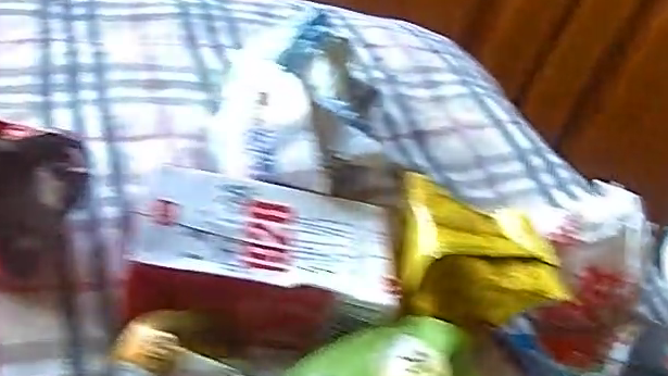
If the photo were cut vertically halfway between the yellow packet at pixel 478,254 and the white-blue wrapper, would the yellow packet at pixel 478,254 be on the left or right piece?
right
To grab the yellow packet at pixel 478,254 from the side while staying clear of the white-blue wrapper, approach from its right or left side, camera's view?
right
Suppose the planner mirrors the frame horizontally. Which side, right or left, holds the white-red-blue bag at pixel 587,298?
left
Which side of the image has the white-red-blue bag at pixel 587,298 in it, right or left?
right
